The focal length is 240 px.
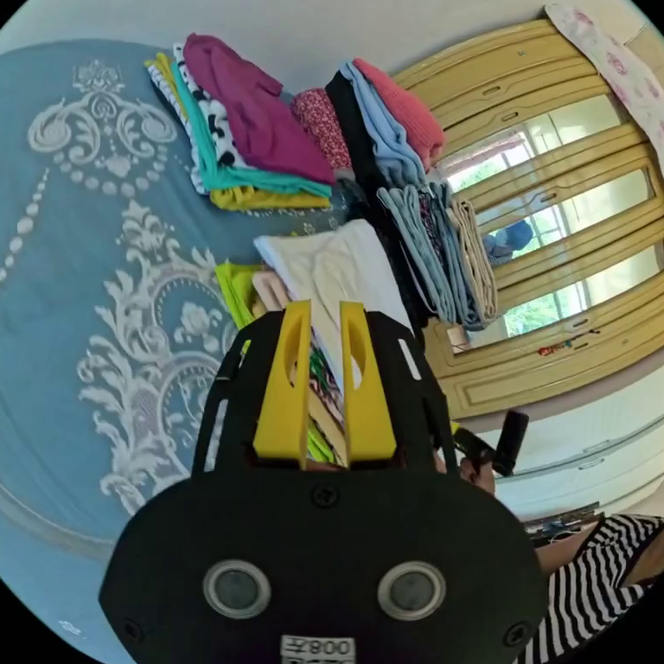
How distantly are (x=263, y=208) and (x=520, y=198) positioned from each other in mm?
1145

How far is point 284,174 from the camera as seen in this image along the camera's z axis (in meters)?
0.34

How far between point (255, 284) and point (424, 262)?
485mm

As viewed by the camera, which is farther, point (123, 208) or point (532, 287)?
point (532, 287)

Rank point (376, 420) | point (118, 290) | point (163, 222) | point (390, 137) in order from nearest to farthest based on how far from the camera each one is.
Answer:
point (376, 420) → point (118, 290) → point (163, 222) → point (390, 137)

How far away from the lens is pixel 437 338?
4.338ft

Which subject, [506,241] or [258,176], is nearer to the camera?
[258,176]

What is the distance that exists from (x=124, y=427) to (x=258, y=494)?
222mm

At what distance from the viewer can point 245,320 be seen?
11.68 inches

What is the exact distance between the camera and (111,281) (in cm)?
18.6

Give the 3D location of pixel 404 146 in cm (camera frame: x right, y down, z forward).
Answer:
(20.3, -49.9, 52.4)

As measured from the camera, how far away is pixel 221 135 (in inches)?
8.85

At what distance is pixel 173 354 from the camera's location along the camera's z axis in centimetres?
23.0

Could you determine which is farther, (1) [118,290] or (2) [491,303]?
(2) [491,303]

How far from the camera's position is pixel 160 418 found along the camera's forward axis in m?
0.20

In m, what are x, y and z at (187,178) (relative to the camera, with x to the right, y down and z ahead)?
(-0.222, -0.231, 0.283)

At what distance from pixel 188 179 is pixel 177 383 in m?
0.30

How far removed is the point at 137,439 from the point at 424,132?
888mm

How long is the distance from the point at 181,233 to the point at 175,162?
0.457 ft

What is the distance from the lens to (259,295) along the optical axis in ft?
0.97

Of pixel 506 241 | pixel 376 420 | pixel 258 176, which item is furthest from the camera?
pixel 506 241

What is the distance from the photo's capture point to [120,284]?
19.4cm

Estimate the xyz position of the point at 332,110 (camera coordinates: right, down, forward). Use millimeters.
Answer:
(7, -690, 561)
